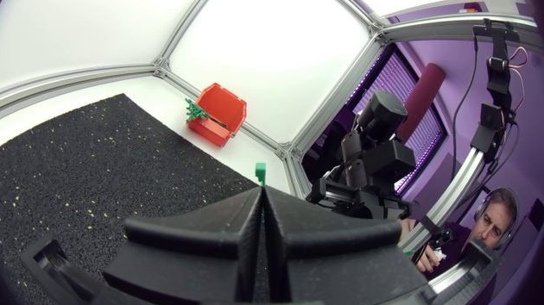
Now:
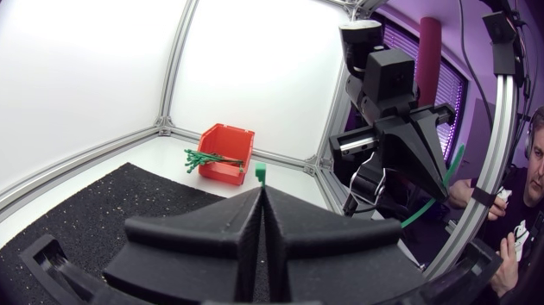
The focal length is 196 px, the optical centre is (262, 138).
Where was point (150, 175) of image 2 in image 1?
[143, 112]
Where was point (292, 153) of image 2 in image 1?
[270, 134]
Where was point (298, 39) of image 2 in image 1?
[316, 36]
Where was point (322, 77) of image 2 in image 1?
[323, 78]
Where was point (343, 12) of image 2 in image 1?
[365, 30]
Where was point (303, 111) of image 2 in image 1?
[294, 100]
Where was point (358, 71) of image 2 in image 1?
moved
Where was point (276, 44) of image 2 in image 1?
[295, 32]
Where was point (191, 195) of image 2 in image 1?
[179, 143]
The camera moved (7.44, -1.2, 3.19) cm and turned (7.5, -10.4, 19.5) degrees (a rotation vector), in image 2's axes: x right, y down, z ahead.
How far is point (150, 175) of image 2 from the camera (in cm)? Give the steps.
Same point in image 1: (143, 112)
Lens distortion: too large to triangulate
Depth ≈ 43.9 cm
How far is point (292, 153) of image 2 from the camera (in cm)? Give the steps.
Same point in image 1: (270, 134)
Lens distortion: small
With the camera's turn undone = (270, 134) rotated by (-7.5, 10.4, -19.5) degrees = (308, 151)
Parallax in x = 308 - 292 = 16 px
Pixels from centre = 308 - 262 = 46 px
Depth = (focal length × move right - pixels from centre × move ahead) / parallax = (196 × 7.44 - 46 × 3.19) / 16 = (1458.24 - 146.74) / 16 = 1311.5 / 16 = 82.0 cm
